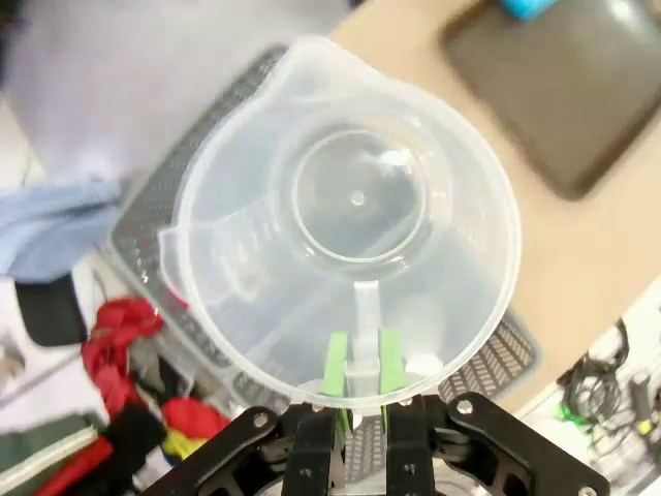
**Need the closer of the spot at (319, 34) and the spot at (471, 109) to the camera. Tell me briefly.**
It looks like the spot at (471, 109) is nearer.

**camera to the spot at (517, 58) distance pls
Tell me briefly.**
Its depth is about 40.3 centimeters.

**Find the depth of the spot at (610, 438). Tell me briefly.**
62.4 centimeters, roughly.

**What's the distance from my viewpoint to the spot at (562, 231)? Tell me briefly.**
Its depth is about 45.0 centimeters.

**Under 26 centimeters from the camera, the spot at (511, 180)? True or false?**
False

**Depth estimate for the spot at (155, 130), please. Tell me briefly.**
Approximately 144.5 centimeters.

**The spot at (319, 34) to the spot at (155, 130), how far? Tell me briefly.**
~80.1 centimeters

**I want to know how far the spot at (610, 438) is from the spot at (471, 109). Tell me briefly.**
It's about 80.0 centimeters.

